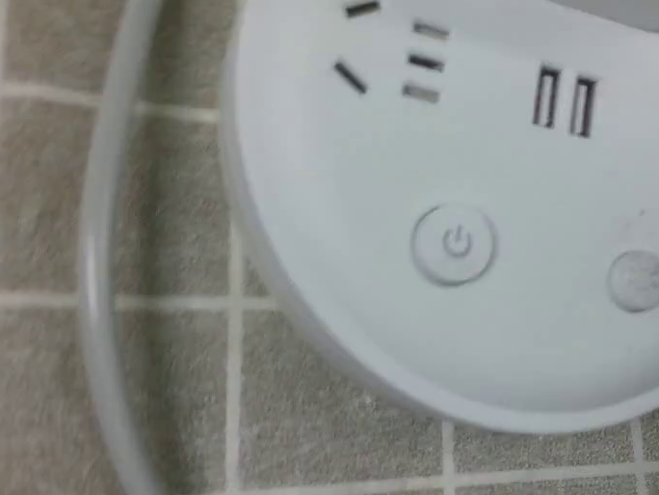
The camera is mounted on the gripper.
- Could you check if the surface at (336, 287) is closer to the camera than 70 millimetres? True or false?
- False
- depth of the surface at (489, 278)
- 177 millimetres
- please estimate depth for the surface at (95, 142)
- 186 millimetres
- Compute the norm of the vector from the surface at (292, 113) to the surface at (597, 342).
- 80 millimetres
- How far does the camera sit from the surface at (265, 424)?
- 190 millimetres
- Need depth of the surface at (110, 390) from the camera.
- 174 millimetres
- I'm checking: the surface at (292, 113) further than 350 millimetres from the camera? True or false?
- False
- Tell me the distance from the camera to the surface at (597, 342).
- 180 millimetres
